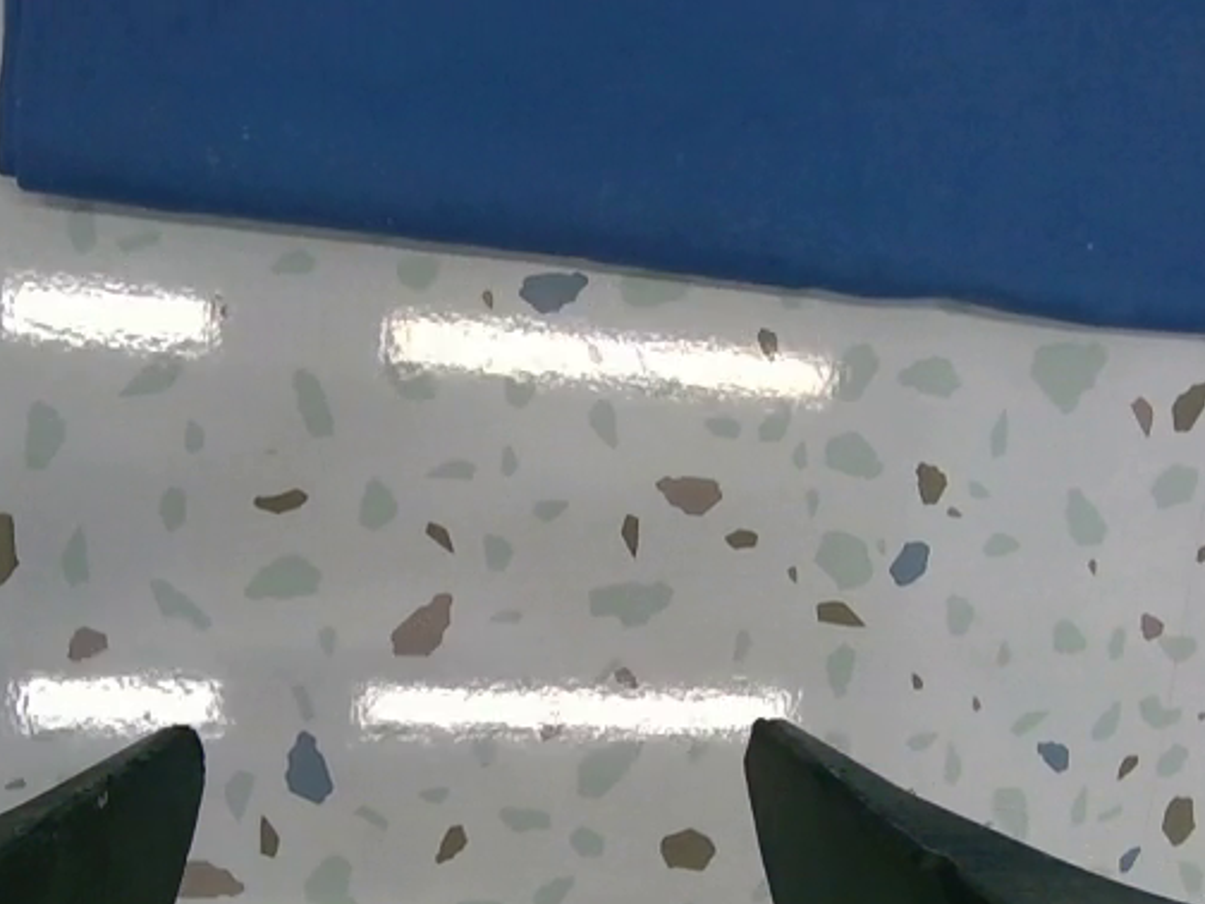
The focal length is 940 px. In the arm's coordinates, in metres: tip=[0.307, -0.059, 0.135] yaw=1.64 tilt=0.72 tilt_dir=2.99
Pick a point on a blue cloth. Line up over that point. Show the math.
Blue cloth: at (1062, 159)
Going straight down, the gripper lands at: (408, 604)
Error right in the picture ≈ 0.201 m
Error up in the picture ≈ 0.134 m
Picture right, in the arm's axes = (cos(yaw), sin(yaw)) = (cos(1.64), sin(1.64)) = (-0.069, 0.998)
Picture up, in the arm's axes = (-sin(yaw), cos(yaw)) = (-0.998, -0.069)
Move = error right × picture right + error up × picture up = 0.201 × (-0.069, 0.998) + 0.134 × (-0.998, -0.069) = (-0.148, 0.191) m
Target = tip + move = (0.307, -0.059) + (-0.148, 0.191) = (0.159, 0.132) m
Length of the move = √((-0.148)² + 0.191²) = 0.242 m
Lined up before moving (within 0.02 m)? 0.242 ≥ 0.02, so no
